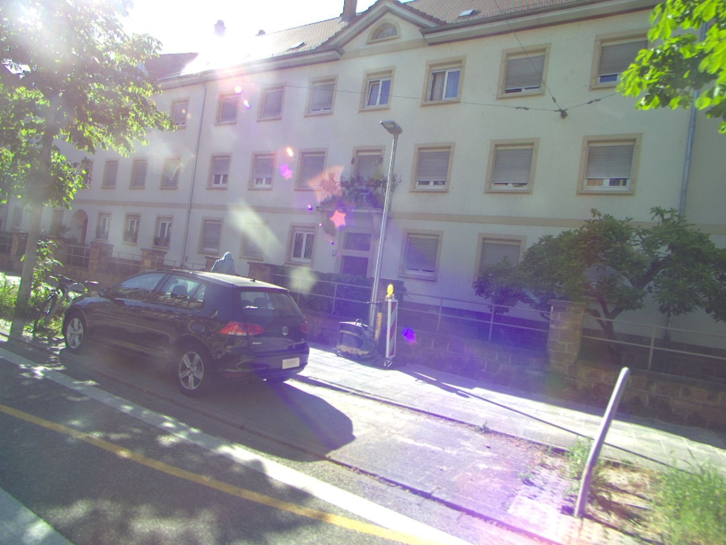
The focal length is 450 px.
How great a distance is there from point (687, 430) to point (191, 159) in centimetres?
2199

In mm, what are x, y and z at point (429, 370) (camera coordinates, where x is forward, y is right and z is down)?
(8663, 1277, 1836)

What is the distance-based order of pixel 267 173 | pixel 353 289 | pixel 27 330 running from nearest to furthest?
pixel 27 330 → pixel 353 289 → pixel 267 173

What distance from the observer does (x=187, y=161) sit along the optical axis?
73.7ft

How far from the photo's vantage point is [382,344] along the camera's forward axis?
9.34m

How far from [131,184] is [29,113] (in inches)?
643

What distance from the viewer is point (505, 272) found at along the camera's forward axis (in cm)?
1232

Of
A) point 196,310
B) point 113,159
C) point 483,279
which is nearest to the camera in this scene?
point 196,310

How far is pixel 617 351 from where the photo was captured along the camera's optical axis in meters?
11.1

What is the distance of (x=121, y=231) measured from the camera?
81.1ft

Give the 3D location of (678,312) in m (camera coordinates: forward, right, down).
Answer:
(11.33, 7.87, 0.97)

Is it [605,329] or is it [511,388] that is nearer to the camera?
[511,388]

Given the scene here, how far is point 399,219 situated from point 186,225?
11573mm

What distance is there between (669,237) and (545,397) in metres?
3.94

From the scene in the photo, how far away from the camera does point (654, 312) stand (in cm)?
1226

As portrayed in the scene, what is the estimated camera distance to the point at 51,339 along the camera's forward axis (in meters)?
7.59

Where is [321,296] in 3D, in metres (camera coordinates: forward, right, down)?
(10.75, -0.99, 0.56)

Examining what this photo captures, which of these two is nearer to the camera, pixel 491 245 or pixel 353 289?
pixel 353 289

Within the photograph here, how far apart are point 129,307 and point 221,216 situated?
1555 centimetres

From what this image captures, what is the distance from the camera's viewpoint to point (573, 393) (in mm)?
7569

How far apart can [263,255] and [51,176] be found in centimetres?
1006

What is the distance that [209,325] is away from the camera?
17.5 feet

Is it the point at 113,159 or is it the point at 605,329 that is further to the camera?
the point at 113,159
